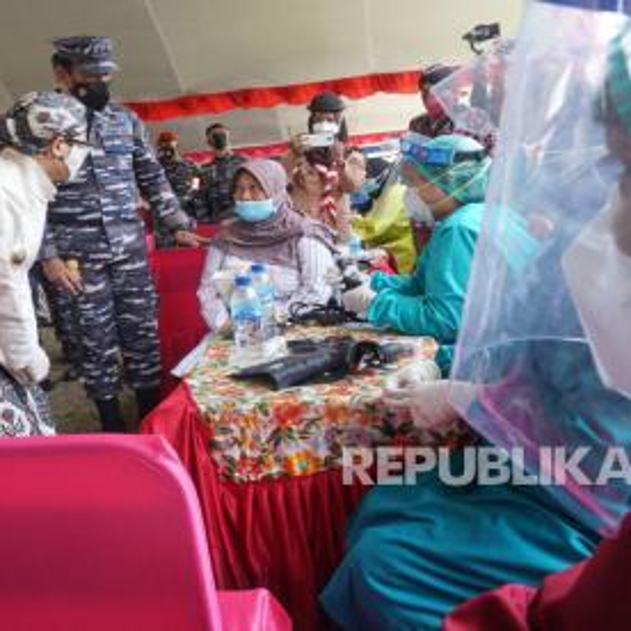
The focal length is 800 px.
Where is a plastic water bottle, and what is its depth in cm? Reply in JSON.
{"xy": [245, 321], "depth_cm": 211.7}
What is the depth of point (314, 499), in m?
1.773
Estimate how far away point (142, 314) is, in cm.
295.0
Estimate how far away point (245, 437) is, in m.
1.703
